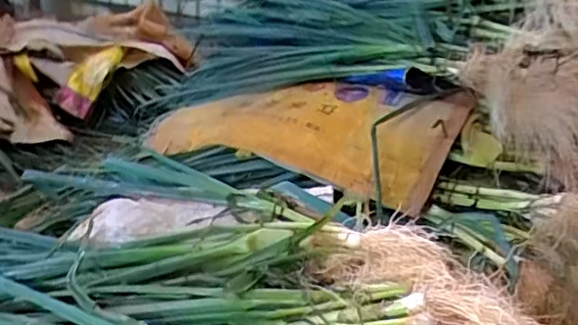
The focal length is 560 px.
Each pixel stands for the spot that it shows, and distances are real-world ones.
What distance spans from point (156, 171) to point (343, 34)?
47.3 cm

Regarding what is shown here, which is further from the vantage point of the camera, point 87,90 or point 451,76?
point 87,90

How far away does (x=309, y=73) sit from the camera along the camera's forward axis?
1.17 meters

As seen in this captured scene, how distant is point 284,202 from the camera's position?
2.567 ft

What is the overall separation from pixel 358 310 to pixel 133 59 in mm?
1261

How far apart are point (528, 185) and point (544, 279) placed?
0.25 meters

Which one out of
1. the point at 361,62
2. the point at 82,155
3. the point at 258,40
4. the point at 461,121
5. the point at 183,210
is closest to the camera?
the point at 183,210

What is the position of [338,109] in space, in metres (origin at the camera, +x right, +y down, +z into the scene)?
(0.082, -0.088, 0.920)

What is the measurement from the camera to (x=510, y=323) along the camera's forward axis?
0.49 meters

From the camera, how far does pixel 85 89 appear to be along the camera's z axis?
1.59 metres

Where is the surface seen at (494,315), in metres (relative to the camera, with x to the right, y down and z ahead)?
(0.182, 0.136, 0.495)

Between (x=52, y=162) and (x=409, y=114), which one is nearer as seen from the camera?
(x=409, y=114)

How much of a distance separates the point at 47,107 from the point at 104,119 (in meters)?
0.19

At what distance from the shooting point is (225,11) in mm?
1303

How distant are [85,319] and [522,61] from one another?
0.71m

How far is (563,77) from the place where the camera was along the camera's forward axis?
866mm

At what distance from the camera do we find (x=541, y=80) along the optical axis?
2.814 ft

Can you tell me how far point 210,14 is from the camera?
4.445 feet

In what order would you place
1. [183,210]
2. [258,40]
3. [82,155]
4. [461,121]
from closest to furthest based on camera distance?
[183,210] < [461,121] < [258,40] < [82,155]

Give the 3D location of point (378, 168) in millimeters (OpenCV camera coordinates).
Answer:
(127, 9, 789)

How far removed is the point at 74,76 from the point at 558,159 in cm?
126.6

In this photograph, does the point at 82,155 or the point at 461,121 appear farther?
the point at 82,155

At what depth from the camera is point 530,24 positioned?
0.87 meters
